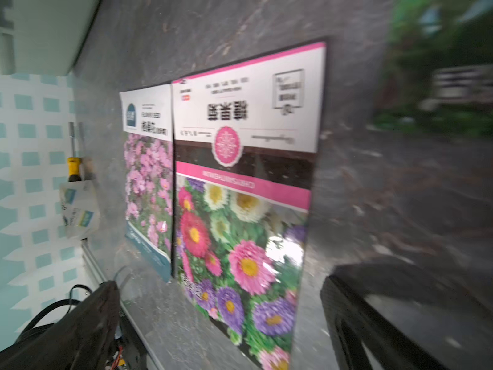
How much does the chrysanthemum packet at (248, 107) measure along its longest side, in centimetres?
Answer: 17.5 cm.
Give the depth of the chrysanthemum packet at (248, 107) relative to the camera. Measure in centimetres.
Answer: 11.8 cm.
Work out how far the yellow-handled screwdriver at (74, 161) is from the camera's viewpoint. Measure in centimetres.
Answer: 46.6 cm.
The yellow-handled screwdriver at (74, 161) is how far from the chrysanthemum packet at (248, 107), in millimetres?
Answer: 490 mm.
